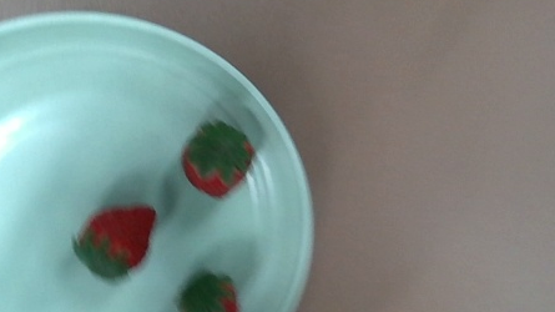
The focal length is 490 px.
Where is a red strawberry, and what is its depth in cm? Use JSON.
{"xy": [110, 245], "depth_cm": 20.6}
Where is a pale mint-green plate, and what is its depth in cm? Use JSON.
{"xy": [41, 120], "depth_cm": 21.0}
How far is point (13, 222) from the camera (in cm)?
21.8
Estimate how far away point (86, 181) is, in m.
0.22
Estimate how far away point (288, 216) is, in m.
0.24
